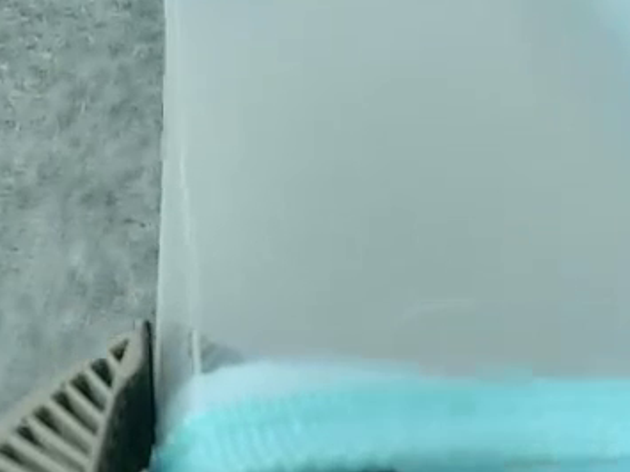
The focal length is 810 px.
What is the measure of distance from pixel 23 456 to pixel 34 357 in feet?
0.265

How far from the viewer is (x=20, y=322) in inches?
6.83

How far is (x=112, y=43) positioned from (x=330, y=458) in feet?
0.456

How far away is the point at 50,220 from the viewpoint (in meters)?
0.181

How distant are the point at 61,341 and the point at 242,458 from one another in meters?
0.093

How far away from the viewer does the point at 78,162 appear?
18.7 centimetres

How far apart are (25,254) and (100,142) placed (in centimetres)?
3.3

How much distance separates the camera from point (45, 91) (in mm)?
191

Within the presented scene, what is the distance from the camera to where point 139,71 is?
0.198 metres

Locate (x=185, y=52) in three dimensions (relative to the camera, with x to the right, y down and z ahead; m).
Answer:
(-0.033, -0.047, 0.203)

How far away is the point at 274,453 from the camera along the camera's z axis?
0.311 feet

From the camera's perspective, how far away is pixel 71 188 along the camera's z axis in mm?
184

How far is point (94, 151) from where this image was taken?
0.189 meters

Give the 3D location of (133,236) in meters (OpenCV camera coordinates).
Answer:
(-0.042, 0.000, 0.183)

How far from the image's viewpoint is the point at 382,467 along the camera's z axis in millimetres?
97

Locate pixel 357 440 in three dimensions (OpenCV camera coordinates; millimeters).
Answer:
(5, 24, 97)
